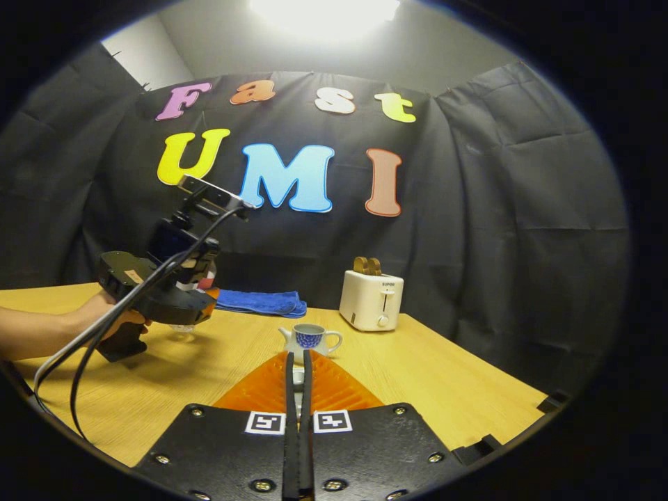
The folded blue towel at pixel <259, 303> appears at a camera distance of 25in.
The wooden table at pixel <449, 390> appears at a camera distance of 9in.
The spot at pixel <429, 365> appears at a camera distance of 13in.
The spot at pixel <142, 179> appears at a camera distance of 25in.
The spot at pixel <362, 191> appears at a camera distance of 31in.
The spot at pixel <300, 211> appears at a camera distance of 30in.
